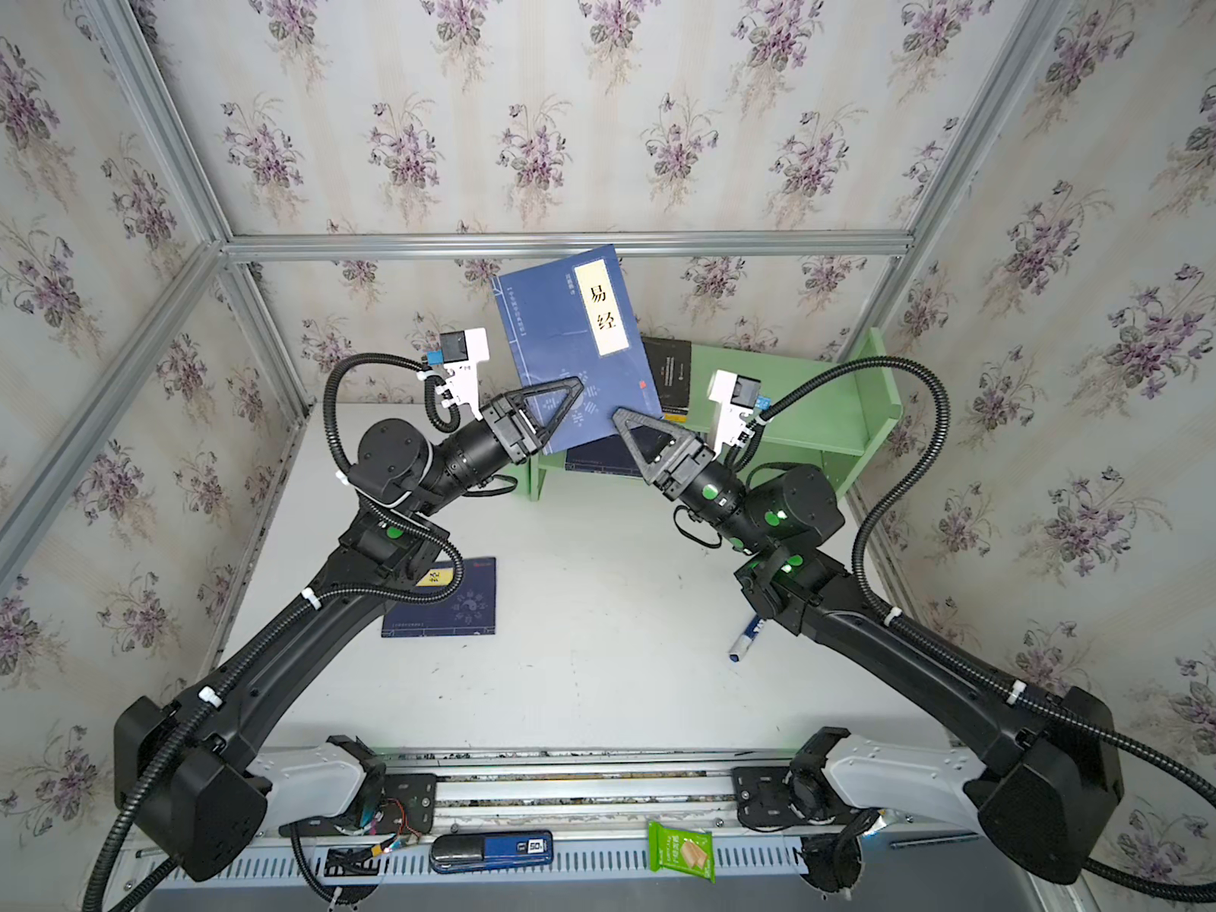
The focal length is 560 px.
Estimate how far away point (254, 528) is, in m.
1.082
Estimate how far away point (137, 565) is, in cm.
78.6
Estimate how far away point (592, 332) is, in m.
0.566
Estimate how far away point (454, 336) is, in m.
0.543
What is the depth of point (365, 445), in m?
0.479
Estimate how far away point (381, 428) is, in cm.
48.2
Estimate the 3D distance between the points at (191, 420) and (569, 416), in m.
0.697
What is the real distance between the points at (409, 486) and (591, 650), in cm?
52.5
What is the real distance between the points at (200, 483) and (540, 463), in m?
0.572
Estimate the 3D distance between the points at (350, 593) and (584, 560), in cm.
55.8
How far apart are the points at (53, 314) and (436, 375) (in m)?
0.491
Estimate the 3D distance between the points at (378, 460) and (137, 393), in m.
0.485
